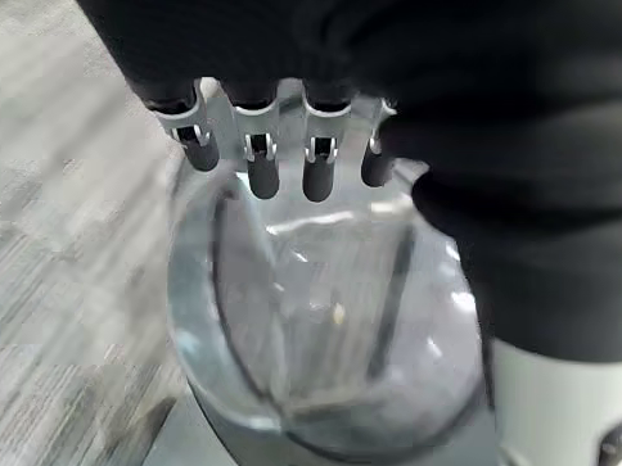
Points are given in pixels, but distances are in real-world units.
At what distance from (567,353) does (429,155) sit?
0.040 metres

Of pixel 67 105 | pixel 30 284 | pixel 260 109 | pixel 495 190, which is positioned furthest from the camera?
pixel 67 105

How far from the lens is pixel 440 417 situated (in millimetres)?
289

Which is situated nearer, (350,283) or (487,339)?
(487,339)

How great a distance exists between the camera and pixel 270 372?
33.9cm

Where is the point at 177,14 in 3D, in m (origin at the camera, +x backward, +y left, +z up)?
(-0.069, 0.023, 0.037)

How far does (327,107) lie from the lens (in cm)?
13.4

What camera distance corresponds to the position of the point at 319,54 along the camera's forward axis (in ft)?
0.237

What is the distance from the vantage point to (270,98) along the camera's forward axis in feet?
0.406

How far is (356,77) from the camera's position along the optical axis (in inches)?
2.77

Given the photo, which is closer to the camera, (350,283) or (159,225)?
(350,283)

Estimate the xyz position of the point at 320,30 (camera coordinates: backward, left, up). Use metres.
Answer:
(-0.066, -0.001, 0.033)

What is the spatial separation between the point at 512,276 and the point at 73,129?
0.697m

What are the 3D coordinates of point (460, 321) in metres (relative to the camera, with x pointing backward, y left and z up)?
(-0.281, -0.103, -0.062)

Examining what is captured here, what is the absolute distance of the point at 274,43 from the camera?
73 mm

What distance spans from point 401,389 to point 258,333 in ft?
0.412

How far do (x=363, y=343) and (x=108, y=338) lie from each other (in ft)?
1.465

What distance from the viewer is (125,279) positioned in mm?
628

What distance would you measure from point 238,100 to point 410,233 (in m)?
0.219

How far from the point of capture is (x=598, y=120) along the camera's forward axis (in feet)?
0.168

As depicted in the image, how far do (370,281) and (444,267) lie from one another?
0.186 feet

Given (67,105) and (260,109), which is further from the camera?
(67,105)

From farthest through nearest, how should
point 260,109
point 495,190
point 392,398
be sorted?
1. point 392,398
2. point 260,109
3. point 495,190
